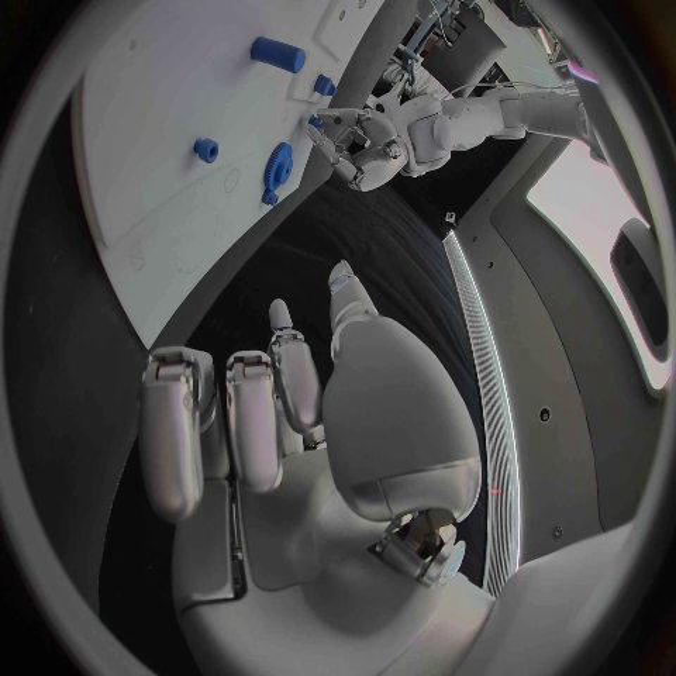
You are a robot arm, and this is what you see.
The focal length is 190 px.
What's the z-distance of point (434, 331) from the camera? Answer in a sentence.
It's about 3.9 feet away.
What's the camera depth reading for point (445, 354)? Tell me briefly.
Roughly 3.9 feet from the viewpoint.
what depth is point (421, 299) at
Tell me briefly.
Close to 4.1 feet.
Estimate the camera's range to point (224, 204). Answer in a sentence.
I'd say 0.6 feet.
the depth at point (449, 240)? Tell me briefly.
8.1 feet or so.
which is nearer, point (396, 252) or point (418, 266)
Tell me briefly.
Point (396, 252).
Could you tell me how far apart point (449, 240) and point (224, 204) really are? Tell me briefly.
roughly 10.5 feet
